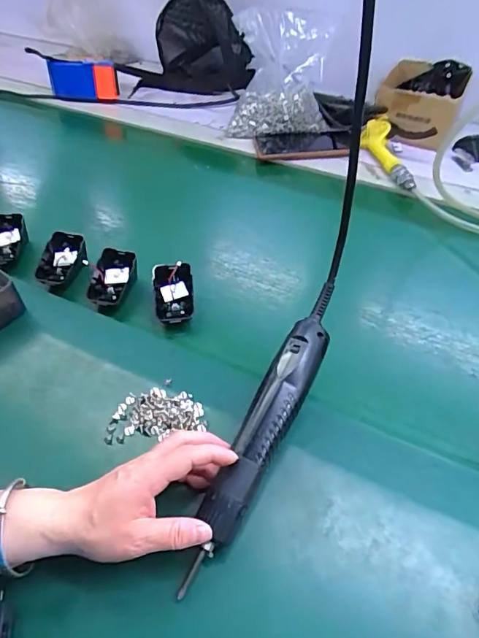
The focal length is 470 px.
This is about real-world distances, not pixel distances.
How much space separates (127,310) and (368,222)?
357 mm

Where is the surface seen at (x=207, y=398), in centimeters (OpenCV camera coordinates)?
(-3.2, 7.9, 46.4)

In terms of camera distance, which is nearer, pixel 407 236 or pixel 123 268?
pixel 123 268

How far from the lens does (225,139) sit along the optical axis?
81.7 cm

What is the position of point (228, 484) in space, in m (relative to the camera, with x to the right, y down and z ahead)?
(-0.008, 0.127, 0.359)

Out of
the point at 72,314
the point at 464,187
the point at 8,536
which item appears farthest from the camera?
the point at 464,187

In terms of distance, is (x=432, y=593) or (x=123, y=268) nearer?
(x=432, y=593)

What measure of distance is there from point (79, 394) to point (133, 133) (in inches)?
21.92

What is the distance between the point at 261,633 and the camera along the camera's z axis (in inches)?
13.28

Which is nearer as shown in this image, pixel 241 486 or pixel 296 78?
pixel 241 486

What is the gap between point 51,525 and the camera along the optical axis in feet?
1.072

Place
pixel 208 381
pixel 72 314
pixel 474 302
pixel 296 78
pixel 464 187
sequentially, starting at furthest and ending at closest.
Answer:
pixel 296 78
pixel 464 187
pixel 474 302
pixel 72 314
pixel 208 381

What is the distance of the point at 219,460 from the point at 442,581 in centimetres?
18.9

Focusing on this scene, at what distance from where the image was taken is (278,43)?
82.4 centimetres

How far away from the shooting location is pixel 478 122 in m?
0.809

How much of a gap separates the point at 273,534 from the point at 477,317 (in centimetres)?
38.9

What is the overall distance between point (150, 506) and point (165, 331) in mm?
222

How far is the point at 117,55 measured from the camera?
3.558 ft

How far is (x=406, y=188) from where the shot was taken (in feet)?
2.240

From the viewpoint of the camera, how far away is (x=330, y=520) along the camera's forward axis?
14.96 inches

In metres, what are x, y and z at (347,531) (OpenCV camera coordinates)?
(0.087, 0.170, 0.376)

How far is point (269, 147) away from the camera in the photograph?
820 millimetres

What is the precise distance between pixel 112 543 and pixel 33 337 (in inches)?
10.84
